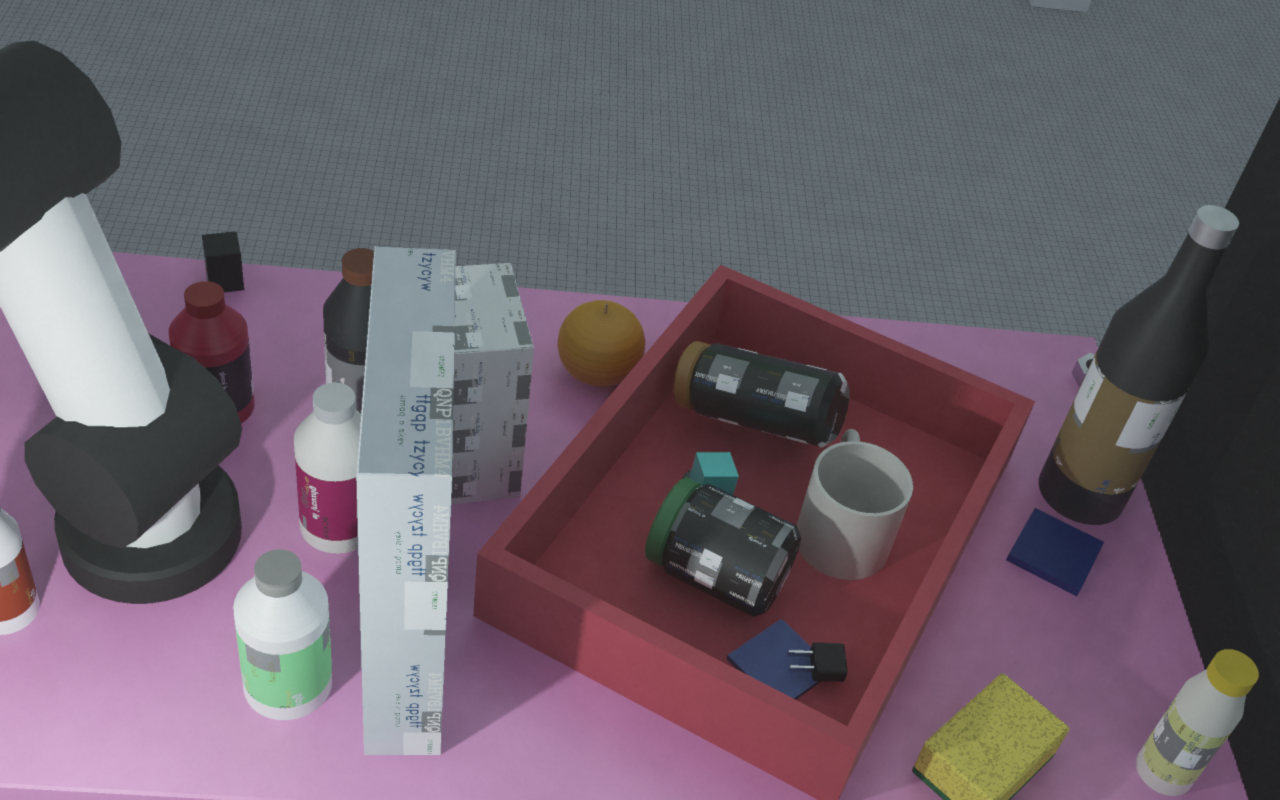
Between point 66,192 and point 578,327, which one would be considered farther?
point 578,327

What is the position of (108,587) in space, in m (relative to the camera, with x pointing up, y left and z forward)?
(-0.136, 0.385, 1.058)

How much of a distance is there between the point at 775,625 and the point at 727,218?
4.916 feet

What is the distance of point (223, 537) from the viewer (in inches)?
42.73

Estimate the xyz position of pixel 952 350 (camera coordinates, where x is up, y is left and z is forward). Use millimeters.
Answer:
(47, -296, 1384)

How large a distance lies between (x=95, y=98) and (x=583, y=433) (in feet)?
1.422

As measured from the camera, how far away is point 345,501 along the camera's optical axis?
3.572 feet

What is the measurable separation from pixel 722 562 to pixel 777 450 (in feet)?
0.647

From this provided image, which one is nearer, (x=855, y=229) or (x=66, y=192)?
(x=66, y=192)

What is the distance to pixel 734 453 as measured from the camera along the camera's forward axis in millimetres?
1251

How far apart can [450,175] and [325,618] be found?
1644 millimetres

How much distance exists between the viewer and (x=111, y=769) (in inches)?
38.55

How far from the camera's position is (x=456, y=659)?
3.521 ft

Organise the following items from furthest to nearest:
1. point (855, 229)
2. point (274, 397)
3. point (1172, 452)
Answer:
1. point (855, 229)
2. point (1172, 452)
3. point (274, 397)

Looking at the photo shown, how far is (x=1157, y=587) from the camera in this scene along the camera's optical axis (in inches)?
47.41

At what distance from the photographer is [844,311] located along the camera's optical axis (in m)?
2.396

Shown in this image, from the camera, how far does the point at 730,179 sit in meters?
2.617
